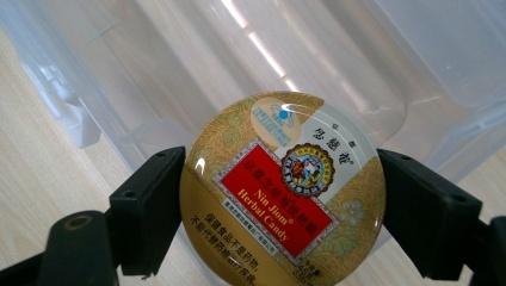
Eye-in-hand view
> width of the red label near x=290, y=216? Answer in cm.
1.2 cm
